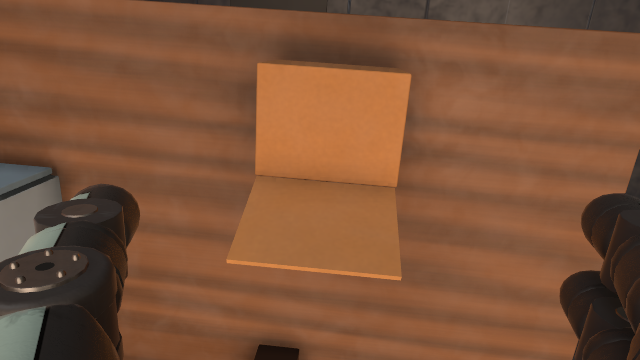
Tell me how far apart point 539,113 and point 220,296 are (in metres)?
0.44

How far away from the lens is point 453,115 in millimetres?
440

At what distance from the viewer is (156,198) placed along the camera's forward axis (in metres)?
0.50

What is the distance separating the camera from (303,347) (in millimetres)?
549

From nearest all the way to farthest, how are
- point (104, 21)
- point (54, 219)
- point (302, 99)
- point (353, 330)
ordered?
point (54, 219) < point (302, 99) < point (104, 21) < point (353, 330)

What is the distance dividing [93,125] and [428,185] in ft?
1.30

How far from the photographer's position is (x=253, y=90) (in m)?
0.45

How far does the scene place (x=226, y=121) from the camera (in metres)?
0.46

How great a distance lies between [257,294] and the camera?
0.53 metres

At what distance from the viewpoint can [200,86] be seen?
452mm

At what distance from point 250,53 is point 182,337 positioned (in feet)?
1.28

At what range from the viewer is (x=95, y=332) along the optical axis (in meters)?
0.08

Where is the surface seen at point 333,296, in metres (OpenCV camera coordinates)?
(0.017, 0.149, 0.521)

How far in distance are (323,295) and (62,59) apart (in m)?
0.41

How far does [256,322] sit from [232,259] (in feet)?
0.93

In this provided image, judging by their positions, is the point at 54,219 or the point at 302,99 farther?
the point at 302,99

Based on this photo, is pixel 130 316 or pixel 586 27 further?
pixel 586 27

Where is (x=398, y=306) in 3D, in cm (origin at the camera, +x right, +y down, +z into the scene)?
(10.0, 16.1, 51.8)

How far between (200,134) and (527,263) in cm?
41.5

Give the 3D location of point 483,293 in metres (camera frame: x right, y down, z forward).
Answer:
(0.202, 0.140, 0.503)

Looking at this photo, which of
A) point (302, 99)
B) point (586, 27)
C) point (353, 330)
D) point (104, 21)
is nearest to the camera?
point (302, 99)

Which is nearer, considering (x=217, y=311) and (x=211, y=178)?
(x=211, y=178)

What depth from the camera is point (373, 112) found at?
0.35 meters
